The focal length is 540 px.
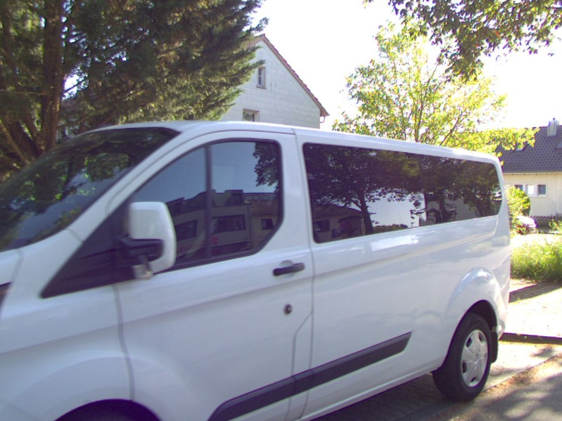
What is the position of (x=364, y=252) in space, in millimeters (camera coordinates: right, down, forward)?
(504, 249, 3361)

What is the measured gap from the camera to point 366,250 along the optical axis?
3.37 metres

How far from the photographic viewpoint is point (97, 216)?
7.51 ft

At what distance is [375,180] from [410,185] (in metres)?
0.34

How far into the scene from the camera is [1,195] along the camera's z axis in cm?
271

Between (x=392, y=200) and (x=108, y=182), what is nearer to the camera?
(x=108, y=182)

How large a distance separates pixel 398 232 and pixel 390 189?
0.95 feet

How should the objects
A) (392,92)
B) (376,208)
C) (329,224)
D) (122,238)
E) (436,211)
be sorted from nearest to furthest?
(122,238)
(329,224)
(376,208)
(436,211)
(392,92)

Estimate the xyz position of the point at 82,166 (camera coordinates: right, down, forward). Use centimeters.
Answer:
(-97, -20, 259)

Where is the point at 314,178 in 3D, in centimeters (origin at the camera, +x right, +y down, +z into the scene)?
(18, -17, 308)

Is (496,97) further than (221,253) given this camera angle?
Yes

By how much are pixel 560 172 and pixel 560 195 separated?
145 centimetres

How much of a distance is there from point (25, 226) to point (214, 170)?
904mm

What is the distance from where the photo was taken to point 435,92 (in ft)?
81.6

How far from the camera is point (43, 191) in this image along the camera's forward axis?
2526 mm

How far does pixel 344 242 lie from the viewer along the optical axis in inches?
127

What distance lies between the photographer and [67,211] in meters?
2.28

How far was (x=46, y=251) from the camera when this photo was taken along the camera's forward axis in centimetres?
214

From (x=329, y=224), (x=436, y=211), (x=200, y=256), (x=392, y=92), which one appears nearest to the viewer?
(x=329, y=224)

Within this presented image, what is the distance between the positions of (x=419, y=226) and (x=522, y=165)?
3835cm

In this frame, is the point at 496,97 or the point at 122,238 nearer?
the point at 122,238

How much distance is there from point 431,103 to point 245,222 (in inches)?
939

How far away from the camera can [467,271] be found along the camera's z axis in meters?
4.32
